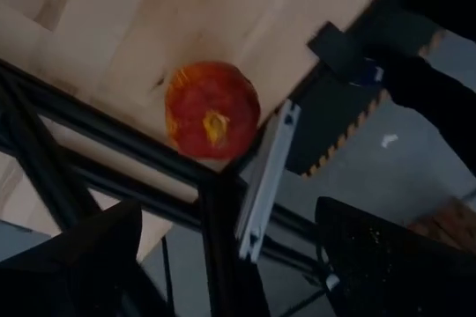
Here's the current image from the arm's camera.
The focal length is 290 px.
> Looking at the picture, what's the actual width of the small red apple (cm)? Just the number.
7.0
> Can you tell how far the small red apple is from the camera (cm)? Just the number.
19.5
